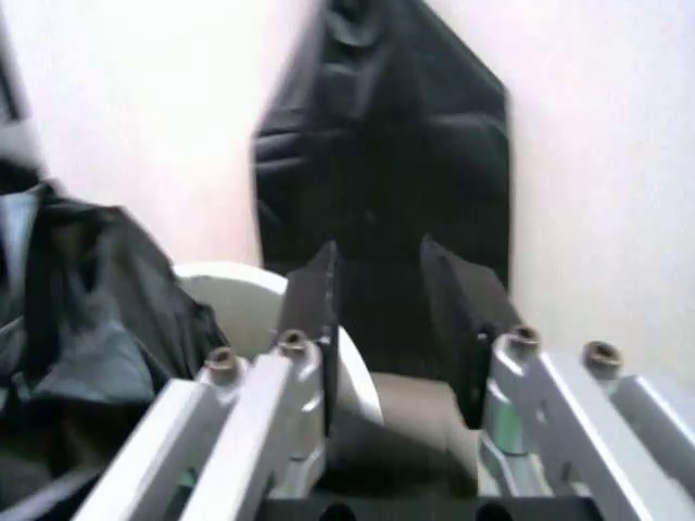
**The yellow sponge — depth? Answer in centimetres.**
Not found

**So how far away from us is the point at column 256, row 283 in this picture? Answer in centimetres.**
26.4

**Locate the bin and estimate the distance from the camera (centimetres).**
column 248, row 289, 26.7 centimeters

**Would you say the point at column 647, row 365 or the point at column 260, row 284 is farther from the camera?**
point at column 647, row 365

